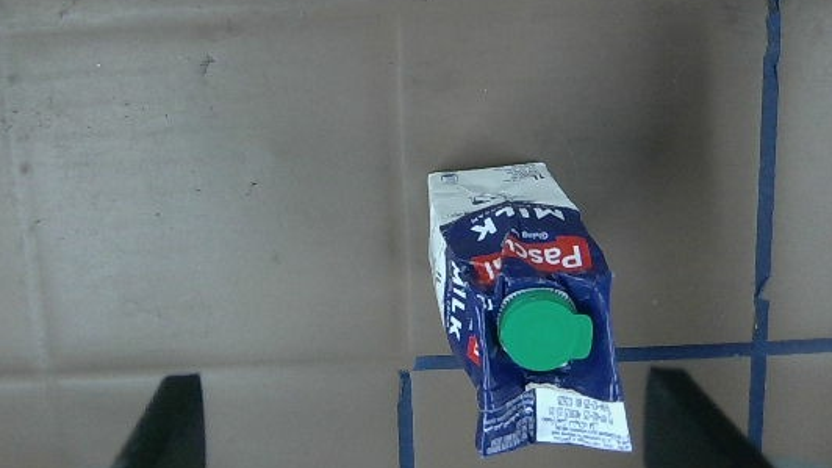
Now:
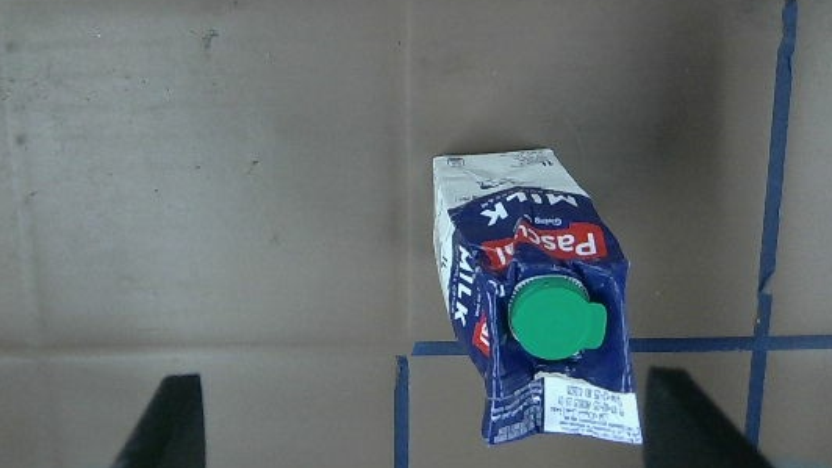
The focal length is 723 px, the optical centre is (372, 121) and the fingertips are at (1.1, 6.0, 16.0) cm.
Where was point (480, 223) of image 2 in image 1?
[470, 238]
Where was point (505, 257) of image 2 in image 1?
[493, 271]
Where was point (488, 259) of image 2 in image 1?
[477, 273]
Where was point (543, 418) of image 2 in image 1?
[535, 429]
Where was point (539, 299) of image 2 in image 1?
[527, 311]
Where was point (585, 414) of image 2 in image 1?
[576, 423]
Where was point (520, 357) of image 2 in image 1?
[510, 369]
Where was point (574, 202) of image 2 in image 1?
[561, 215]
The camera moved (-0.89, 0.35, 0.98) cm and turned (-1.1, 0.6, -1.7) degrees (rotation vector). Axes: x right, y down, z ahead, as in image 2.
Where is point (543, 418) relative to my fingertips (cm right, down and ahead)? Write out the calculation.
In image 1: (535, 429)
Lens distortion: small
Without the rotation = (535, 429) rotated by (1.1, -0.6, 1.7) degrees = (517, 417)
Disparity in x = 517 - 543 = -26 px
Pixels from centre = 517 - 372 = 145 px
Depth = (focal length * move right - pixels from centre * move ahead) / disparity = (723 * (-0.89) - 145 * 0.98) / (-26) = (-643.47 - 142.1) / (-26) = -785.57 / (-26) = 30.2 cm
Right of the camera = (x - centre x) * depth / focal length = (543 - 372) * 30.2 / 723 = 7.1 cm
Down from the camera = (y - centre y) * depth / focal length = (418 - 121) * 30.2 / 723 = 12.4 cm
From the fingertips = (right, down, depth) - fingertips = (7.1, 12.4, 30.2) - (1.1, 6.0, 16.0) = (6.0, 6.4, 14.2) cm
Is that point where the fingertips would close? no
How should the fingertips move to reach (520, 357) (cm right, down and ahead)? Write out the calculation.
In image 1: (510, 369)
Lens distortion: small
Without the rotation = (510, 369) rotated by (1.1, -0.6, 1.7) degrees = (494, 357)
Disparity in x = 494 - 520 = -26 px
Pixels from centre = 494 - 372 = 122 px
Depth = (focal length * move right - pixels from centre * move ahead) / disparity = (723 * (-0.89) - 122 * 0.98) / (-26) = (-643.47 - 119.56) / (-26) = -763.03 / (-26) = 29.3 cm
Right of the camera = (x - centre x) * depth / focal length = (520 - 372) * 29.3 / 723 = 6.0 cm
Down from the camera = (y - centre y) * depth / focal length = (357 - 121) * 29.3 / 723 = 9.6 cm
From the fingertips = (right, down, depth) - fingertips = (6.0, 9.6, 29.3) - (1.1, 6.0, 16.0) = (4.9, 3.6, 13.3) cm
Is that point where the fingertips would close? no
